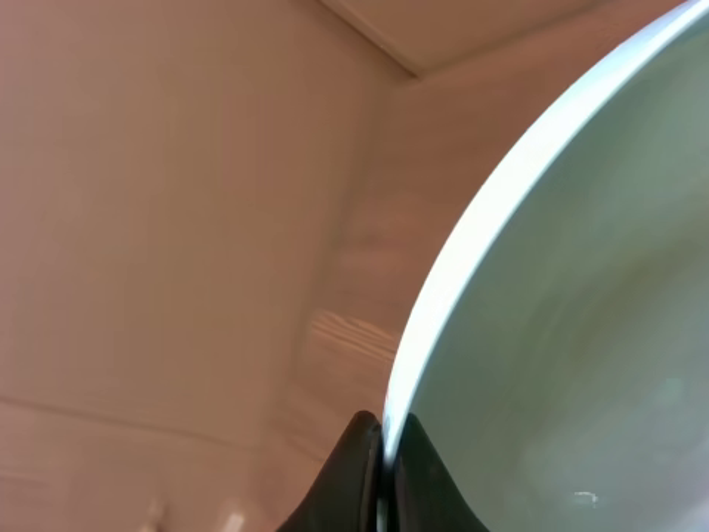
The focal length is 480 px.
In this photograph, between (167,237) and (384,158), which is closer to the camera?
(167,237)

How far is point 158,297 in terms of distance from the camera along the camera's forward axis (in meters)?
0.638

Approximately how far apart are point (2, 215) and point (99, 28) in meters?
0.243

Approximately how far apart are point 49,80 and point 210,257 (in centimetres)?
27.0

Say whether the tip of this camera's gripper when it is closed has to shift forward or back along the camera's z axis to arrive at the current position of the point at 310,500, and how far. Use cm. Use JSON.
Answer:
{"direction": "back", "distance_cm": 3.3}

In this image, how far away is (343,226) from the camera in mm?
755

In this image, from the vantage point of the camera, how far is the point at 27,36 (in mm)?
551

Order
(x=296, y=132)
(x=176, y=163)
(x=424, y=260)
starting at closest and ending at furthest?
(x=424, y=260)
(x=176, y=163)
(x=296, y=132)

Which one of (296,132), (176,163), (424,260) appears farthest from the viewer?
(296,132)

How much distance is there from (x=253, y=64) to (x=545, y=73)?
0.388 m

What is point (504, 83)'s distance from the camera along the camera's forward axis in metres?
0.547

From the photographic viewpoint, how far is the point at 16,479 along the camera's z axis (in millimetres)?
582

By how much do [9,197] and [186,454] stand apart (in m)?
0.385

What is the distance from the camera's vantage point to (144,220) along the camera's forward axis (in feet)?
2.040

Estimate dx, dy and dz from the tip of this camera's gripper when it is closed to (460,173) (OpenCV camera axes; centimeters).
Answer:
(11.9, -14.2, 46.3)

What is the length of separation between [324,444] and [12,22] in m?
0.589

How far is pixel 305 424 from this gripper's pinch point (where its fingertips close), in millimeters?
576

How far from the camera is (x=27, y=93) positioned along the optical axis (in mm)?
554

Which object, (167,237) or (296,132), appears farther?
(296,132)

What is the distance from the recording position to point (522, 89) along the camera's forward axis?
1.702 feet

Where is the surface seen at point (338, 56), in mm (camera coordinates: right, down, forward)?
(-22, -314, 724)

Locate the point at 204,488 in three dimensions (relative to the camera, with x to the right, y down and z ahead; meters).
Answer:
(-0.209, 0.312, 0.682)

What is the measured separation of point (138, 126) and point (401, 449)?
0.633 metres

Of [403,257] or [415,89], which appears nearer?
[403,257]

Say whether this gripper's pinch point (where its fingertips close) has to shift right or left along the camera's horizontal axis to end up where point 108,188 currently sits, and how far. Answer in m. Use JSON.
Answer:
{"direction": "left", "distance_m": 0.303}

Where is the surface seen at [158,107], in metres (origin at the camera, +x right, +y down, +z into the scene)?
(-0.246, -0.200, 0.619)

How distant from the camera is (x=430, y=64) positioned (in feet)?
2.283
